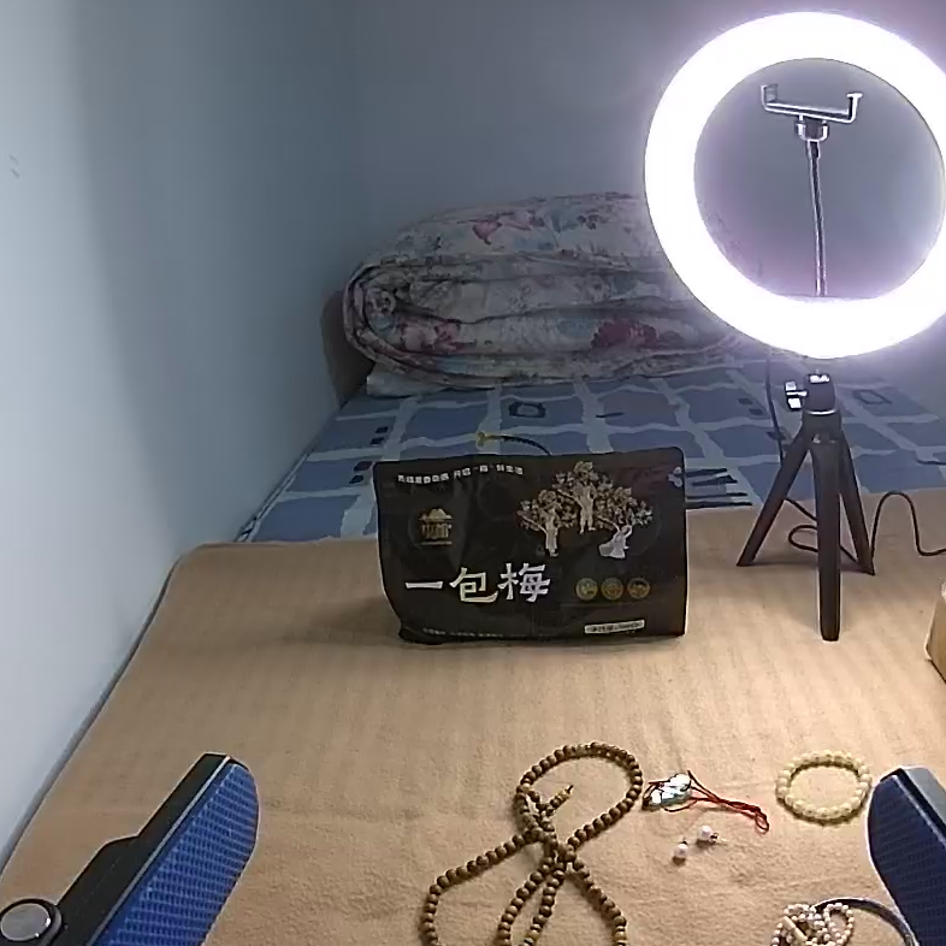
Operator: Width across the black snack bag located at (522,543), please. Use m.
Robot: 0.145
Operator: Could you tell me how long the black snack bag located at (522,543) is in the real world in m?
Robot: 0.236
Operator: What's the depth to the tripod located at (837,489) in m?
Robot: 0.564
